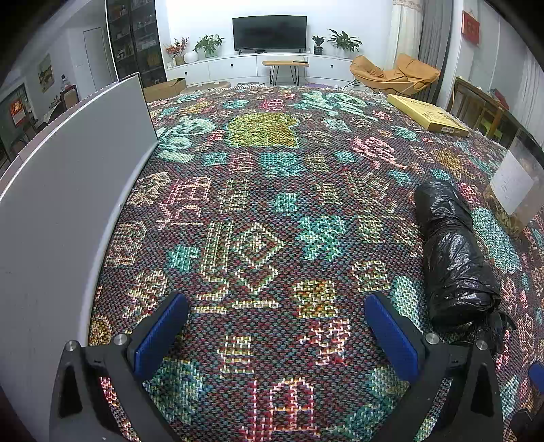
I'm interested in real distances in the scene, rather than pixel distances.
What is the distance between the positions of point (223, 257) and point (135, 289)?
2.80 inches

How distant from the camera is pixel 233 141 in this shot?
0.225 m

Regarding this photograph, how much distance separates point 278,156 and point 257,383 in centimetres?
19.7

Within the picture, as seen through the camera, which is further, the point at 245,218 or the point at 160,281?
the point at 245,218

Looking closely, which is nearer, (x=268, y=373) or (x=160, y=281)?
(x=268, y=373)

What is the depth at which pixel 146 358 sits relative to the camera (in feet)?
0.198

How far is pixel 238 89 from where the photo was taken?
1.215 ft

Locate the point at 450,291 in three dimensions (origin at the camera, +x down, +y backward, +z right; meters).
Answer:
(0.035, -0.089, 0.106)

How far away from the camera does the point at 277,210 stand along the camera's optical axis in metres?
0.161

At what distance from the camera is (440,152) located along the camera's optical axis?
24.0cm

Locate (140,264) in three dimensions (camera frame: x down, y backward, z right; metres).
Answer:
(0.023, -0.133, -0.101)

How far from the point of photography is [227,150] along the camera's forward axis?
0.700 ft

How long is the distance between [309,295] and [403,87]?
201.2cm

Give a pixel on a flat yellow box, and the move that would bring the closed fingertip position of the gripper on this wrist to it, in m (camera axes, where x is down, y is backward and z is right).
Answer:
(428, 114), offset (-0.287, -0.168, 0.326)

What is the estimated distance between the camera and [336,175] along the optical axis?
18.7cm

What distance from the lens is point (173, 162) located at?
0.205 meters

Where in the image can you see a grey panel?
(68, 190)

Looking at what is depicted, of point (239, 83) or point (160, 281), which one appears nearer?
point (160, 281)

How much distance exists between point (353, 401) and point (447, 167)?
312mm
